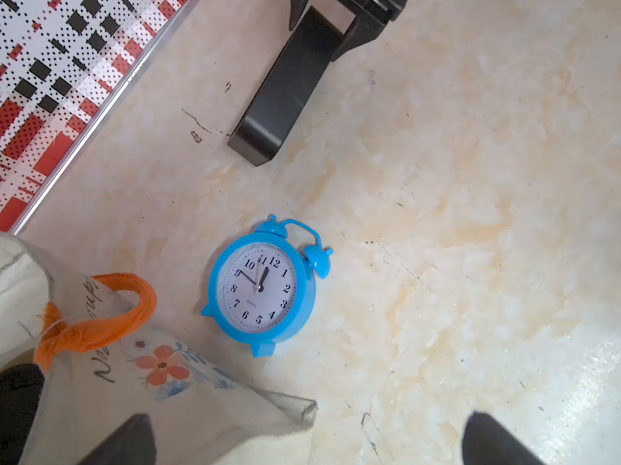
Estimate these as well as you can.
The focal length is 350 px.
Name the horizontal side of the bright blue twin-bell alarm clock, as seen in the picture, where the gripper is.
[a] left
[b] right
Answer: b
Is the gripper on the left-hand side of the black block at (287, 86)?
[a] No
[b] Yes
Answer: a
